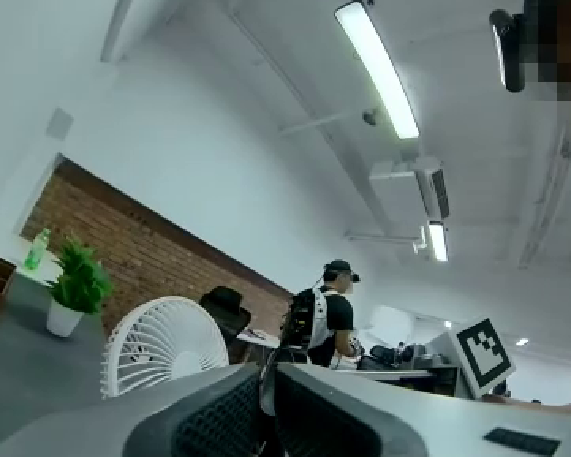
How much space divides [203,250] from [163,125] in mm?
1257

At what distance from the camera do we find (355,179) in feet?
10.81

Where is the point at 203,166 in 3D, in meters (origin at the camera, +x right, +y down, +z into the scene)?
(-0.786, -0.608, 2.220)

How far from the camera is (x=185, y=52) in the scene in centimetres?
195.8

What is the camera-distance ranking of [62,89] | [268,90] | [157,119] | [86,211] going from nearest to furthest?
[62,89]
[86,211]
[157,119]
[268,90]

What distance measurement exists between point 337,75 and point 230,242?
200.1 cm

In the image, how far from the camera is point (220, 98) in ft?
7.50

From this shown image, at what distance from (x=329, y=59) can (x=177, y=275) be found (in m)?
2.51

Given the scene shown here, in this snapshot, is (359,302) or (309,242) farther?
(359,302)

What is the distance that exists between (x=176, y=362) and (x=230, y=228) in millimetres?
2363

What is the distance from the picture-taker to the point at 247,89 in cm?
251.6

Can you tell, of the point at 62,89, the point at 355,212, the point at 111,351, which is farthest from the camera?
the point at 355,212

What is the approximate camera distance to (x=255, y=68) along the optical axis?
7.395 feet

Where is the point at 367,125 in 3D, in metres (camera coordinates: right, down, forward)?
(0.922, -1.151, 2.560)

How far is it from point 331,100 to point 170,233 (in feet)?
6.96

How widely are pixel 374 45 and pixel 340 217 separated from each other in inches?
111.64

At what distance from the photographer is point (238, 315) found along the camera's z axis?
6.192 ft

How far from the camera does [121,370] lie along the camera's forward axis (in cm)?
13.9

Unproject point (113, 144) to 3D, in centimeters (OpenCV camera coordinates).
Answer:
(-136.0, -70.3, 161.4)

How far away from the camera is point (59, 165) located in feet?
4.56

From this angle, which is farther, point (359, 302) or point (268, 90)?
point (359, 302)

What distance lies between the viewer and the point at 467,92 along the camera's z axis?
1812 mm

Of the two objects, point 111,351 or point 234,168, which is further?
point 234,168
